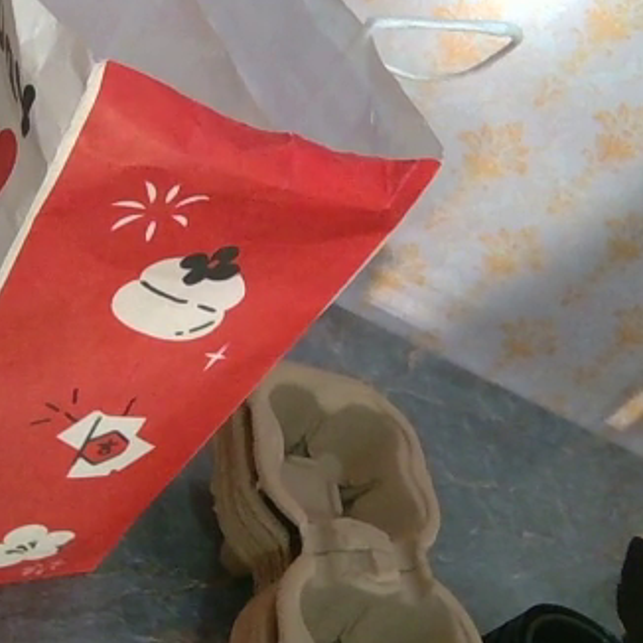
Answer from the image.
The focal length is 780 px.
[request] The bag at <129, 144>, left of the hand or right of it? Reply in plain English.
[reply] It's left for the bag at <129, 144>.
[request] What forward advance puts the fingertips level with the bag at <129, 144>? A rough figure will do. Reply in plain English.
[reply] Roughly 4 in ahead of the tips.
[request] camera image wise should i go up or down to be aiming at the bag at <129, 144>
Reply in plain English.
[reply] The answer is up.
